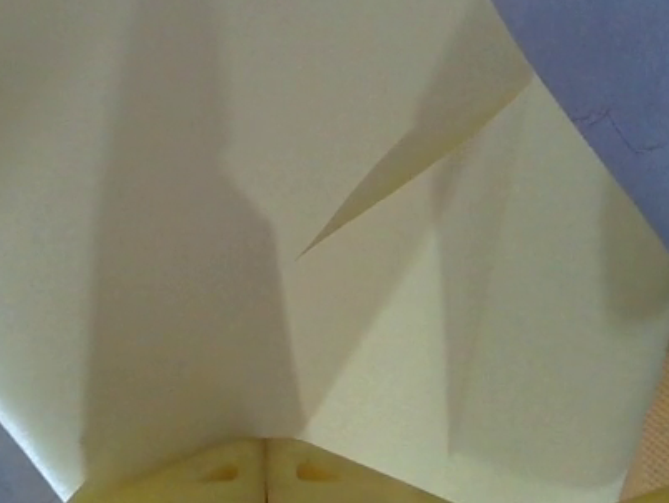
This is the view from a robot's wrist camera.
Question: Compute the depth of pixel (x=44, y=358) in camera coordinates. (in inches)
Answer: 3 in.

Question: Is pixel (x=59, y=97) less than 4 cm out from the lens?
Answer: No.

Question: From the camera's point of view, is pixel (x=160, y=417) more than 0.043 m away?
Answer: Yes.

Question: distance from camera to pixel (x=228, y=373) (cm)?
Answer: 9 cm.

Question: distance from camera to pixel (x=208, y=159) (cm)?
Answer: 8 cm.

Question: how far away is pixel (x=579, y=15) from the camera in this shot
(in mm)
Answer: 138 mm.

